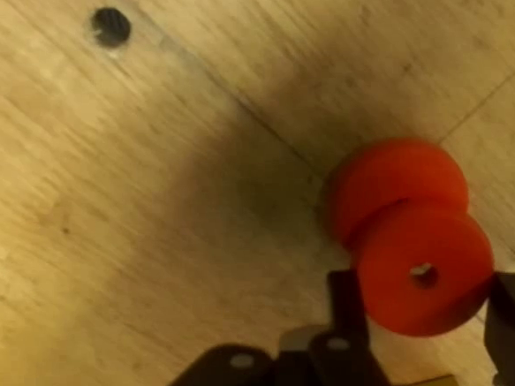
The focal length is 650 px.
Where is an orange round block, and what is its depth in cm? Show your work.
Location: (423, 249)
Edges: (360, 284), (491, 249)
Size in pixels = √((491 - 360)² + (284 - 249)²) = 136 px
Actual size ≈ 3.3 cm
Distance = focal length × actual size / size in pixels = 650 × 3.3 / 136 = 15.8 cm
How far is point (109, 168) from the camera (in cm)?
16.9
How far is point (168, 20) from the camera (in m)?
0.15
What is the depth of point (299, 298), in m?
0.19
